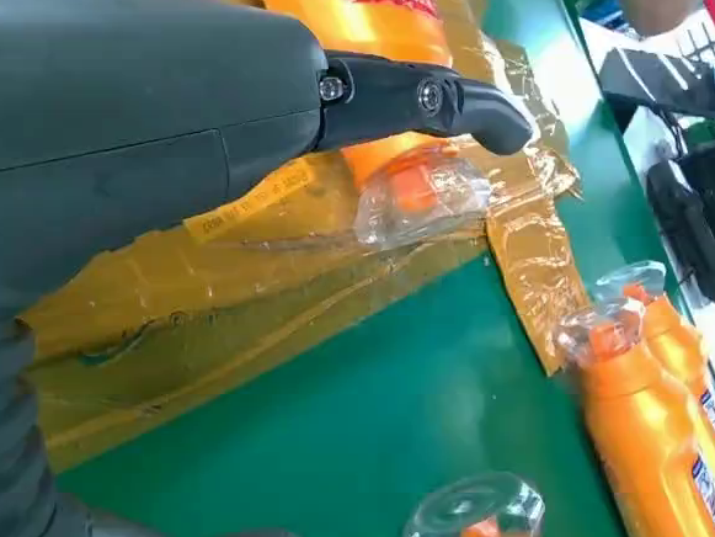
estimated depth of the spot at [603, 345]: 31 cm.
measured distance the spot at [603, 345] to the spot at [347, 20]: 24 cm.
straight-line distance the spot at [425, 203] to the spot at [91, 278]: 12 cm.
